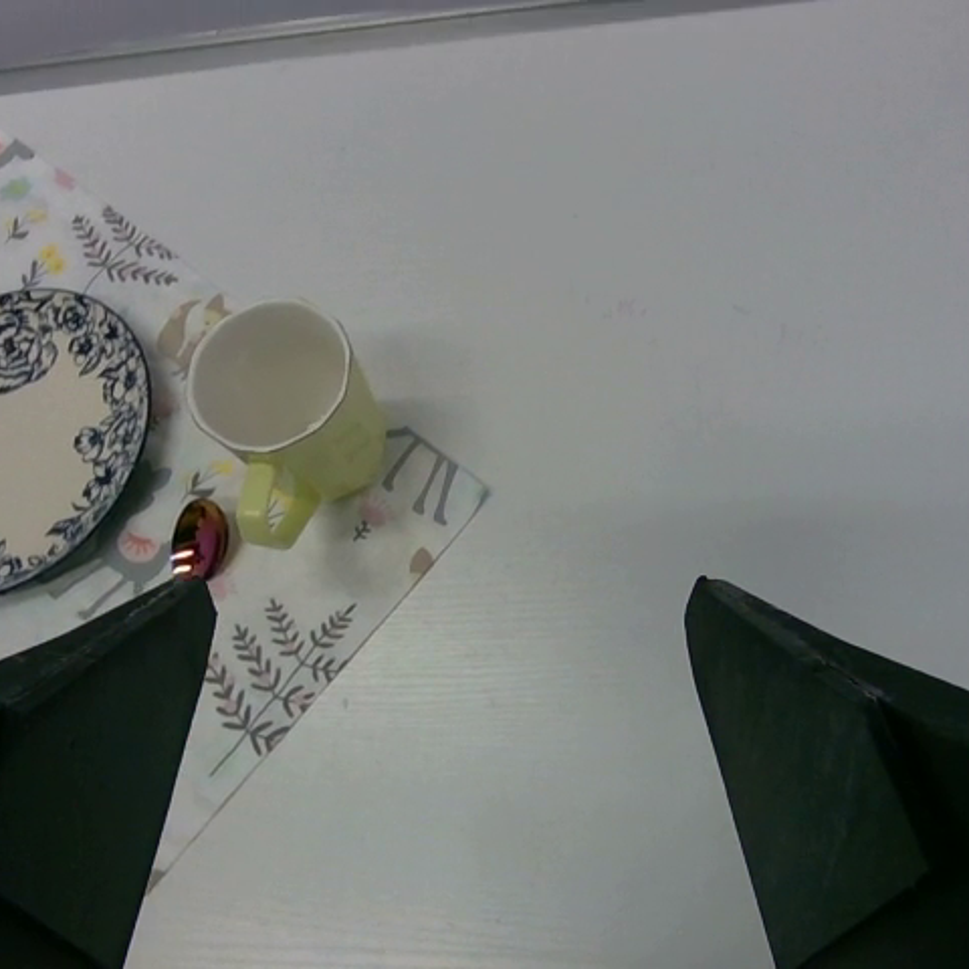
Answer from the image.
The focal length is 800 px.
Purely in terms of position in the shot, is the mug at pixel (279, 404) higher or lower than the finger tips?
In the shot, the mug at pixel (279, 404) appears higher than the finger tips.
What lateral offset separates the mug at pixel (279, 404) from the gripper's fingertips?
Close to 8.9 centimetres left.
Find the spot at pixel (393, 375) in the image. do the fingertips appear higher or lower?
The fingertips are lower in the image.
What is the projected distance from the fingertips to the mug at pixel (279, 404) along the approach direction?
That'd be 22.6 centimetres.
